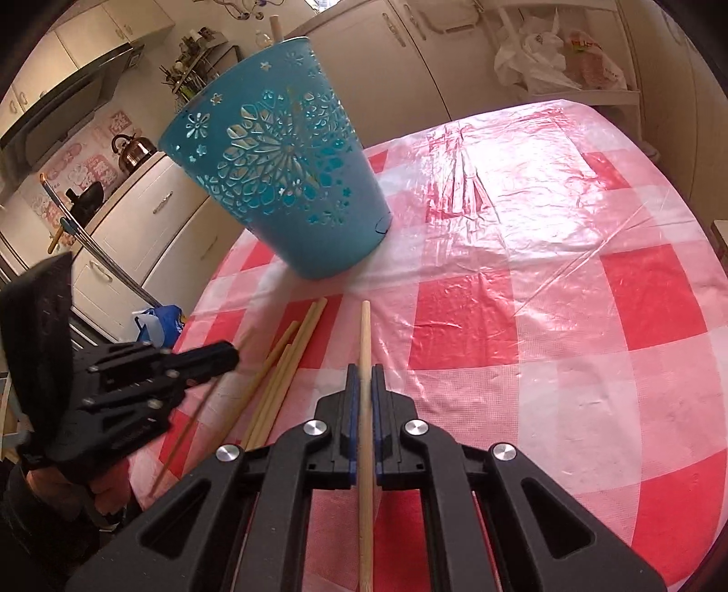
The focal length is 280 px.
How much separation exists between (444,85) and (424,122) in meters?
0.173

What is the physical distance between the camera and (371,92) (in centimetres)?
78.6

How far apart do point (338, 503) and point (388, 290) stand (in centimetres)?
12.7

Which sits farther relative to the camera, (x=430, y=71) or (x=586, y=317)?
(x=430, y=71)

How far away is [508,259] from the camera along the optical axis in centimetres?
14.4

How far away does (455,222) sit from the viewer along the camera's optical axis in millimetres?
184

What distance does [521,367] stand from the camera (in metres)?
0.108

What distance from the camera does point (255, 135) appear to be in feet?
0.404

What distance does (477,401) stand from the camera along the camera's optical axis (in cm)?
10.9

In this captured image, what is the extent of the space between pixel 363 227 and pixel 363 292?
48 millimetres

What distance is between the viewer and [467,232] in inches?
6.78

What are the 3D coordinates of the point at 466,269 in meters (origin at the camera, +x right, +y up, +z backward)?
(0.058, 0.020, -0.156)

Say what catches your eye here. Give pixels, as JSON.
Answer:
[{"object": "kettle", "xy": [132, 150]}]

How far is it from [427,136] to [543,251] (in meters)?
0.235

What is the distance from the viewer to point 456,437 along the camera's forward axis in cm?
10.4

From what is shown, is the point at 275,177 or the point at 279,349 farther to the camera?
the point at 279,349

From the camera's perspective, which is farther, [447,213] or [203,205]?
[203,205]

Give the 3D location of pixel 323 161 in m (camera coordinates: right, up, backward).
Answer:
(-0.026, 0.087, -0.153)
